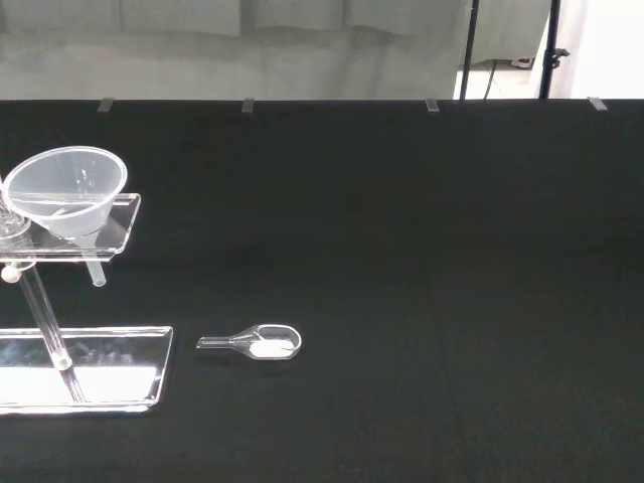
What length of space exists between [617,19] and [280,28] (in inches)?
30.86

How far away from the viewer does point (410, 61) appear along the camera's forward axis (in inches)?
46.75

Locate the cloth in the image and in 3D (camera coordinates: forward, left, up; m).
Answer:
(352, 186), at (0.866, -0.039, 0.079)

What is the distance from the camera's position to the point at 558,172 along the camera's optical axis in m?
0.901

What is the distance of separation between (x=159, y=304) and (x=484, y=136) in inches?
22.76

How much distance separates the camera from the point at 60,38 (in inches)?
44.93

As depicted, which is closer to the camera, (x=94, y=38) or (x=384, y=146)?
(x=384, y=146)

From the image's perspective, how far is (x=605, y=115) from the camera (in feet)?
3.410

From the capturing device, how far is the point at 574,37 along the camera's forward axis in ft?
4.843

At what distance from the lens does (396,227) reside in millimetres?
795

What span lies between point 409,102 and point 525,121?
0.196 metres

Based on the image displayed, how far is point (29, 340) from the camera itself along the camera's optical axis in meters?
0.638

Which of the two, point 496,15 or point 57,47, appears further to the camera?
point 496,15

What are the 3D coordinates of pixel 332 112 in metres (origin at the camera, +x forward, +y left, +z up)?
(1.033, -0.013, 0.220)

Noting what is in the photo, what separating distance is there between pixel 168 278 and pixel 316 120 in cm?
41.8

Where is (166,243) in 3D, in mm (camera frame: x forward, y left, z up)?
(763, 196, 0)

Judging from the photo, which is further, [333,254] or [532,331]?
[333,254]

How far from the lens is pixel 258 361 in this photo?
62.2 cm

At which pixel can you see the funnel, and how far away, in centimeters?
[65,191], 51.0 centimeters
